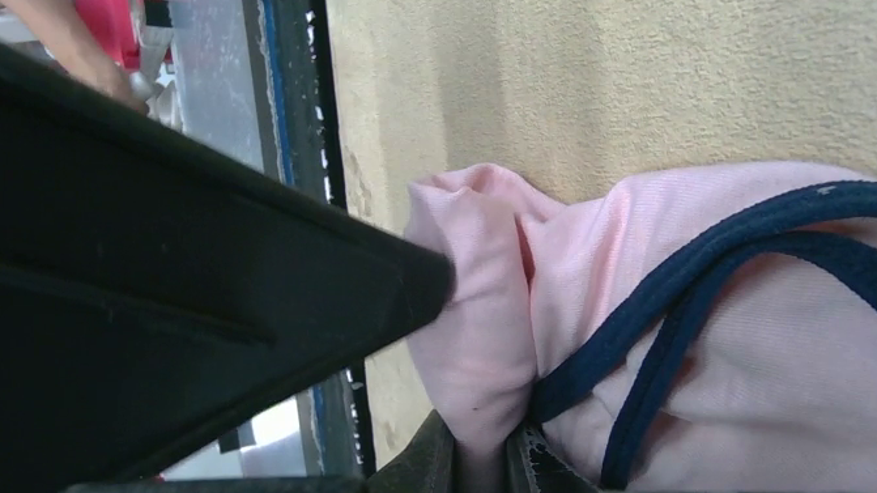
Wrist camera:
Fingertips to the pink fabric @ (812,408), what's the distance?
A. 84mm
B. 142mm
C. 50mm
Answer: A
